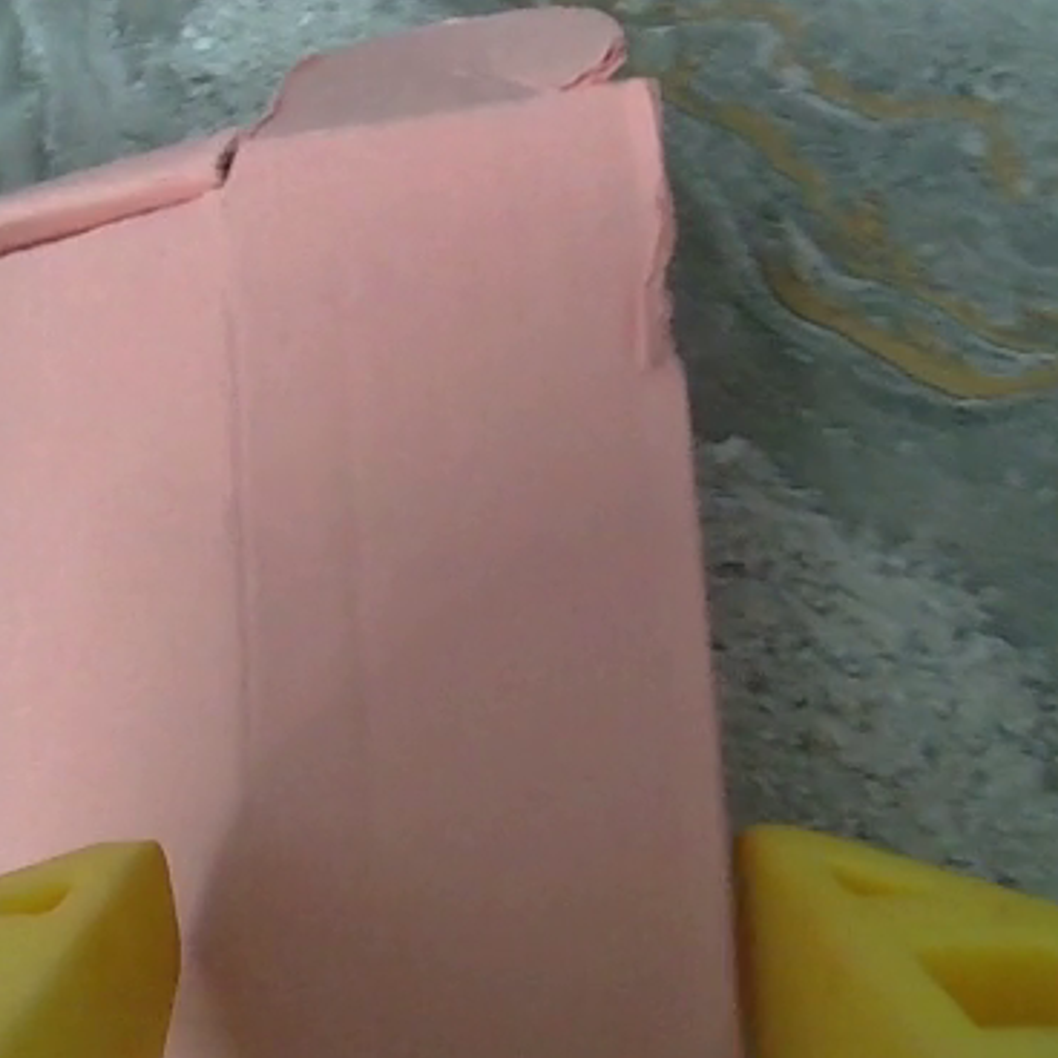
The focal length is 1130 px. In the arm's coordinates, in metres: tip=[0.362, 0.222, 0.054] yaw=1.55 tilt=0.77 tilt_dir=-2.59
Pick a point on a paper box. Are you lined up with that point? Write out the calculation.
Paper box: pixel (380, 639)
Where the gripper would land if lowered straight down: (450, 889)
Offset right in the picture ≈ -0.005 m
Offset up in the picture ≈ 0.021 m
Picture right, in the arm's axes = (cos(yaw), sin(yaw)) = (cos(1.55), sin(1.55)) = (0.021, 1.000)
Picture up, in the arm's axes = (-sin(yaw), cos(yaw)) = (-1.000, 0.021)
Move = offset right × picture right + offset up × picture up = -0.005 × (0.021, 1.000) + 0.021 × (-1.000, 0.021) = (-0.021, -0.005) m
New position = tip + move = (0.362, 0.222) + (-0.021, -0.005) = (0.341, 0.217) m
Length of the move = √((-0.021)² + (-0.005)²) = 0.022 m
Lined up (within 0.02 m)? 0.022 ≥ 0.02, so no
